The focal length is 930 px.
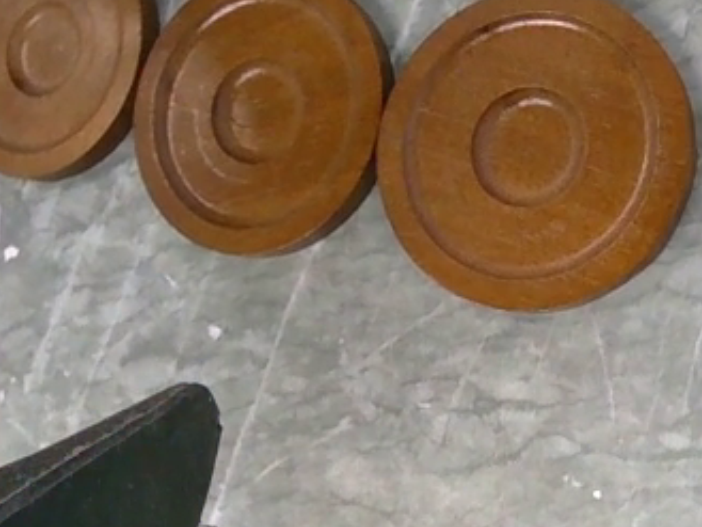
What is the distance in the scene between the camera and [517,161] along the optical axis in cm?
31.1

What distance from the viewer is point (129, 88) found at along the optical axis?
1.276ft

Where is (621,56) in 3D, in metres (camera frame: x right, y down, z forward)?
(0.088, -0.067, 0.291)

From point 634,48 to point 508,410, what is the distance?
0.417 feet

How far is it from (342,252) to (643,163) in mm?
117

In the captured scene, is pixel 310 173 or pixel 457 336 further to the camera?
pixel 310 173

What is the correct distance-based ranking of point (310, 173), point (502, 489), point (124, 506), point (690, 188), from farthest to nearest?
1. point (310, 173)
2. point (502, 489)
3. point (690, 188)
4. point (124, 506)

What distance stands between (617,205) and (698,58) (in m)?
0.055

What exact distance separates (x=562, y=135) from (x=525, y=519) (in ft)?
0.424

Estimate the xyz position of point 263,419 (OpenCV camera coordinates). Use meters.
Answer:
(-0.031, 0.059, 0.358)

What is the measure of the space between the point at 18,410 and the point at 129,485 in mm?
317

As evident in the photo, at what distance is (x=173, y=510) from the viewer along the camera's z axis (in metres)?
0.139

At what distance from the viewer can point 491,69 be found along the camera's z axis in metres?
0.314

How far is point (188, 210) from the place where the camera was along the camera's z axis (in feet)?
1.214

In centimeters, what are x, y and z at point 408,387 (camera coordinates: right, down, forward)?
(2.1, 4.4, 32.9)

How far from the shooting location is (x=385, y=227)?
1.113 ft

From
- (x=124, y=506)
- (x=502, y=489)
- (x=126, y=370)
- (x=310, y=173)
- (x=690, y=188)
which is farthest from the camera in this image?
(x=126, y=370)

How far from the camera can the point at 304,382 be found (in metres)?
0.351

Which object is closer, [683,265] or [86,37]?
[683,265]

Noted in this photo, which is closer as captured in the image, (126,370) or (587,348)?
(587,348)

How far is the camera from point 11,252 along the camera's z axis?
1.403 feet

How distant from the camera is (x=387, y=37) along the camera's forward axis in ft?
1.133

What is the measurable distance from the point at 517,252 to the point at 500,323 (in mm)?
27
